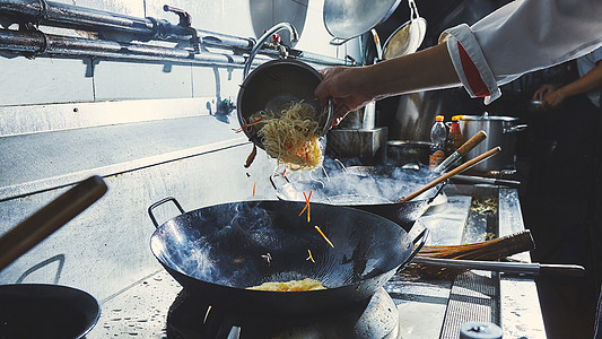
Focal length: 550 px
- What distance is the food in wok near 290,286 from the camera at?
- Approximately 0.875 metres.
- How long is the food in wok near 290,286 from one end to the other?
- Looks like 0.120 metres.
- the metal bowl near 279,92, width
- That'd be about 0.174 metres.
